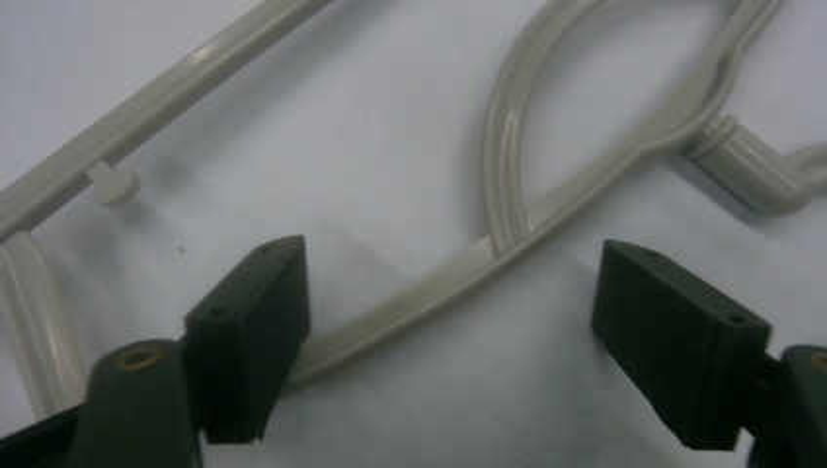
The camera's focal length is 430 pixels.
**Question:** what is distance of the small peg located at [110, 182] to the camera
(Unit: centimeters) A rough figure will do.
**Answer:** 11

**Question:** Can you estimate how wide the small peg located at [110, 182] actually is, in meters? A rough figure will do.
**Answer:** 0.01

